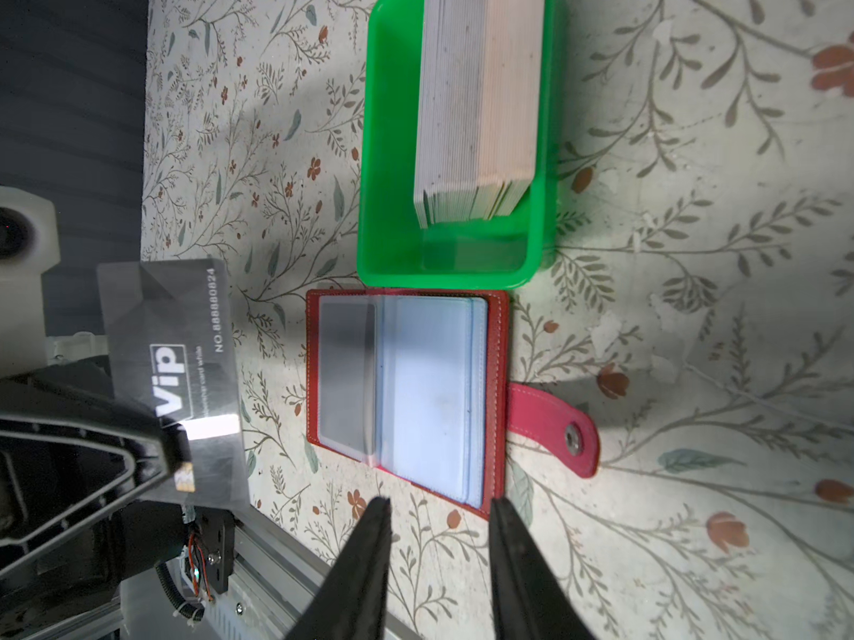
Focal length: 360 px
<question>What advance is still needed to bring the fingertips level with the small green tray @ <481, 254> (centimeters)?</question>
<answer>~11.4 cm</answer>
<question>Relative to the gripper's current aim, how far over and up or down is the red card holder @ <499, 318> (centimeters)?</question>
<answer>2.9 cm right and 0.9 cm up</answer>
<question>How much should the hand move up or down, in its own frame, to line up with the small green tray @ <481, 254> (centimeters)?</question>
<answer>3.0 cm up</answer>
<question>how much further does the gripper need to advance to be level with the red card holder @ <499, 318>
Use centimeters.</question>
<answer>~8.7 cm</answer>
<question>With respect to the gripper, is the small green tray @ <481, 254> located on the left or on the right?</question>
<answer>right</answer>
